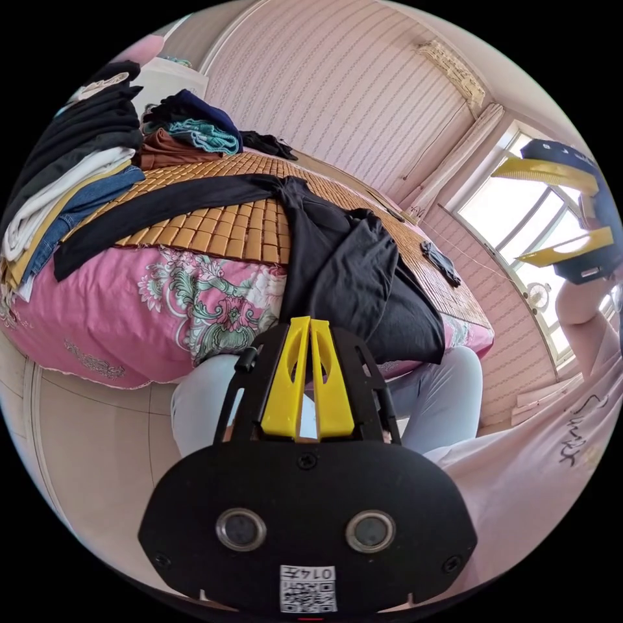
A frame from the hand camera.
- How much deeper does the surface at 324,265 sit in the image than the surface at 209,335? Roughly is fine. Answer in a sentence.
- The surface at 324,265 sits 10cm further back.
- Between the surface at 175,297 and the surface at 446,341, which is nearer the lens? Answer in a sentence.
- The closer one is the surface at 175,297.
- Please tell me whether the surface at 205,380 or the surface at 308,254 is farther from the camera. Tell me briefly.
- Farther: the surface at 308,254
